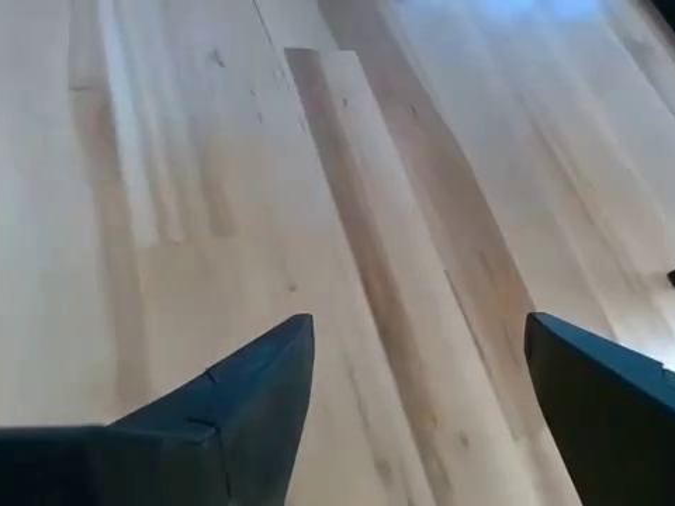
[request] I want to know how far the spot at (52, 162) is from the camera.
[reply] 19.6 cm.
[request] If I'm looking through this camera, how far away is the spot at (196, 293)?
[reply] 18.5 cm.
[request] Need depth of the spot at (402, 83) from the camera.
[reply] 27.4 cm.
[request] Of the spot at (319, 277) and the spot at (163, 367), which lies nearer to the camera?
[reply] The spot at (163, 367).
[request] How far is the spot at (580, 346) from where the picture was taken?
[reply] 8.1 cm.
